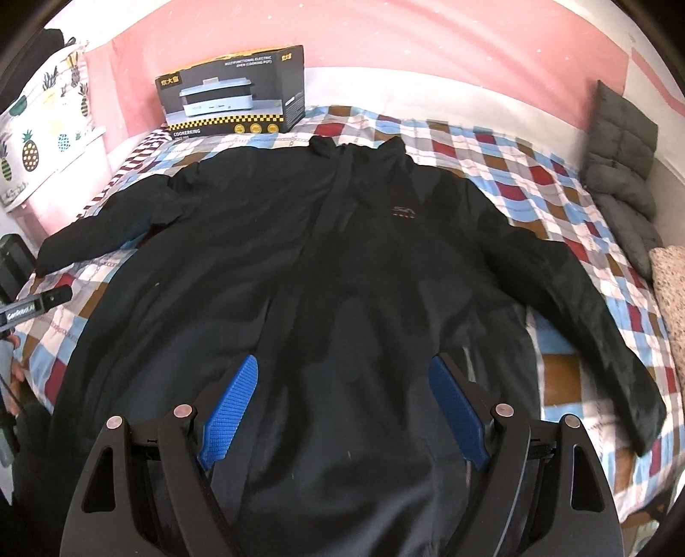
Which is more close to camera, the spot at (x=137, y=416) or the spot at (x=528, y=151)?

the spot at (x=137, y=416)

Where along the depth axis is the checked quilt at (x=535, y=180), counting from the camera in millimetres?

533 mm

So how far away from us is the spot at (x=238, y=272) in this picture in millimetres?

262 mm

Between the spot at (x=352, y=296) and the spot at (x=457, y=451), which is further from where the shot was taken?

the spot at (x=352, y=296)

Q: distance between the checked quilt at (x=535, y=180) and the spot at (x=238, y=272) in millimetres?

752 mm

